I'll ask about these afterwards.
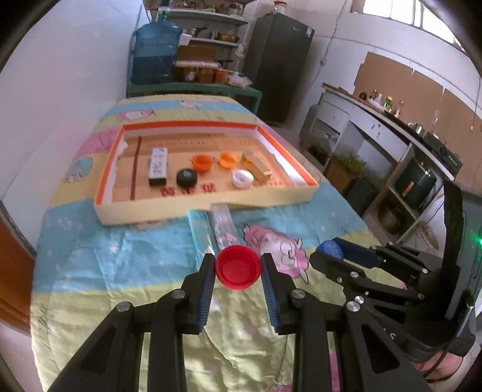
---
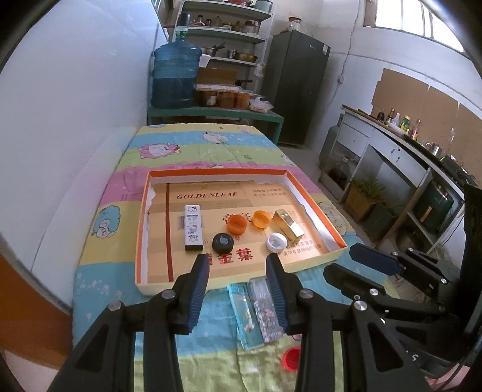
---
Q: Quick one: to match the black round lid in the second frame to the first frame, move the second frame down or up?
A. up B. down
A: A
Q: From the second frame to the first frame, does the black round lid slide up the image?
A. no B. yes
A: B
